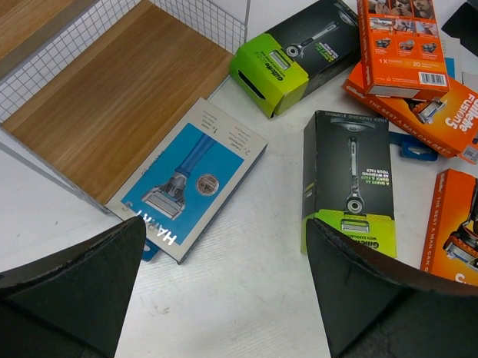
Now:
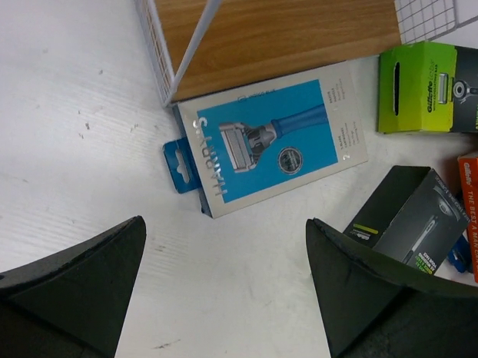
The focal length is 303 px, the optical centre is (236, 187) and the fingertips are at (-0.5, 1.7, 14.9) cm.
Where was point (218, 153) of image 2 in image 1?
[152, 216]
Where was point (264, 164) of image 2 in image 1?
[190, 199]
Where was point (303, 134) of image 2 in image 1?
[203, 161]
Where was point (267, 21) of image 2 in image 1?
[136, 116]
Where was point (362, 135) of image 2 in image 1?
[249, 130]
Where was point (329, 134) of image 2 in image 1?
[223, 148]
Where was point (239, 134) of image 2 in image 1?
[159, 194]
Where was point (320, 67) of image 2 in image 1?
[184, 115]
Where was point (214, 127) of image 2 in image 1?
[138, 202]
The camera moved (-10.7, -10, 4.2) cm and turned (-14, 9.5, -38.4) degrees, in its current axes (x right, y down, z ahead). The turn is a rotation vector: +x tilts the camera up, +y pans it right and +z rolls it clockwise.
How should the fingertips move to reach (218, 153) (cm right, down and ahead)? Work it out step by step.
Match in image 1: (152, 216)
Lens distortion: small
With the camera's turn undone = (152, 216) rotated by (14, -9.5, 38.4) degrees = (120, 65)
Disparity in x = 120 - 218 = -98 px
Pixels from centre = 120 - 236 = -116 px
Depth = (focal length * move right - pixels from centre * move ahead) / disparity = (303 * (-10.7) - (-116) * 4.2) / (-98) = (-3242.1 - (-487.2)) / (-98) = -2754.9 / (-98) = 28.1 cm
Right of the camera = (x - centre x) * depth / focal length = (218 - 236) * 28.1 / 303 = -1.7 cm
Down from the camera = (y - centre y) * depth / focal length = (153 - 187) * 28.1 / 303 = -3.2 cm
Offset = (right, down, depth) - fingertips = (-1.7, -3.2, 28.1) - (-0.5, 1.7, 14.9) = (-1.2, -4.9, 13.2) cm
Would closing now pinch that exact spot? no
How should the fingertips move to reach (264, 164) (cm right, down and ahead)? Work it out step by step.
Match in image 1: (190, 199)
Lens distortion: small
With the camera's turn undone = (190, 199) rotated by (14, -9.5, 38.4) degrees = (166, 77)
Disparity in x = 166 - 264 = -98 px
Pixels from centre = 166 - 236 = -70 px
Depth = (focal length * move right - pixels from centre * move ahead) / disparity = (303 * (-10.7) - (-70) * 4.2) / (-98) = (-3242.1 - (-294)) / (-98) = -2948.1 / (-98) = 30.1 cm
Right of the camera = (x - centre x) * depth / focal length = (264 - 236) * 30.1 / 303 = 2.8 cm
Down from the camera = (y - centre y) * depth / focal length = (164 - 187) * 30.1 / 303 = -2.3 cm
Offset = (right, down, depth) - fingertips = (2.8, -2.3, 30.1) - (-0.5, 1.7, 14.9) = (3.3, -4.0, 15.2) cm
Would closing now pinch that exact spot? no
